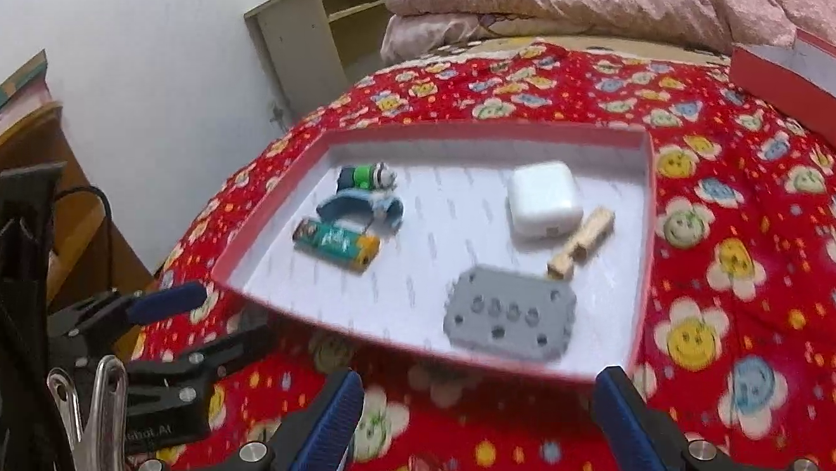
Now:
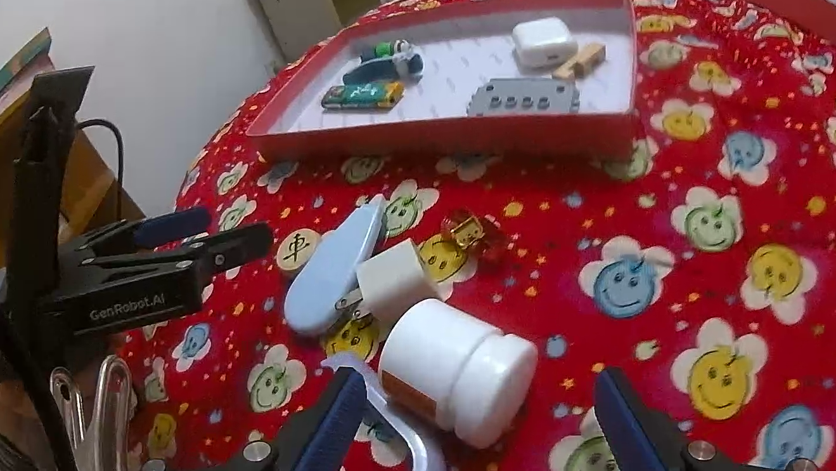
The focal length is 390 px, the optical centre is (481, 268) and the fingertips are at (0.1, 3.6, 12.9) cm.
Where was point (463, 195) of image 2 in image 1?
[434, 426]
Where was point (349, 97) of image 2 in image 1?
[321, 242]
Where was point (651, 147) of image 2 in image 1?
[648, 379]
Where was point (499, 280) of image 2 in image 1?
out of view
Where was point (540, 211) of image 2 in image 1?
[513, 462]
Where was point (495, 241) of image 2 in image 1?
out of view
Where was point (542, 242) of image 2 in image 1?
out of view
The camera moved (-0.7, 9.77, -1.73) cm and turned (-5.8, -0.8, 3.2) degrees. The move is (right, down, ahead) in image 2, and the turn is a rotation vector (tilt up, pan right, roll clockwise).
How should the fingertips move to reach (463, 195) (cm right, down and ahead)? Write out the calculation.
In image 1: (434, 426)
Lens distortion: small
With the camera's turn undone = (434, 426) rotated by (5.8, 0.8, -3.2) degrees = (449, 384)
Disparity in y = 384 − 195 = 189 px
Pixels from centre = 384 − 268 = 116 px
Depth = (focal length × move down − pixels from centre × move ahead) ÷ disparity = (390 × 9.77 − 116 × (-1.73)) ÷ 189 = (3810.3 − (-200.68)) ÷ 189 = 4010.98 ÷ 189 = 21.2 cm
Right of the camera = (x − centre x) × depth ÷ focal length = (463 − 481) × 21.2 ÷ 390 = -1.0 cm
Down from the camera = (y − centre y) × depth ÷ focal length = (195 − 268) × 21.2 ÷ 390 = -4.0 cm
From the fingertips = (right, down, depth) − fingertips = (-1.0, -4.0, 21.2) − (0.1, 3.6, 12.9) = (-1.1, -7.6, 8.3) cm
Would the fingertips close on that exact spot? no
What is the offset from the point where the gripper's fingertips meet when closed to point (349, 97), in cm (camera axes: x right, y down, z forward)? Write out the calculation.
In image 1: (321, 242)
Lens distortion: too large to triangulate
Depth by eye ≈ 27.6 cm
Right of the camera ≈ -10.5 cm
Down from the camera ≈ -13.6 cm
From the fingertips = (right, down, depth) − fingertips = (-10.5, -13.6, 27.6) − (0.1, 3.6, 12.9) = (-10.6, -17.2, 14.7) cm
Would the fingertips close on that exact spot? no
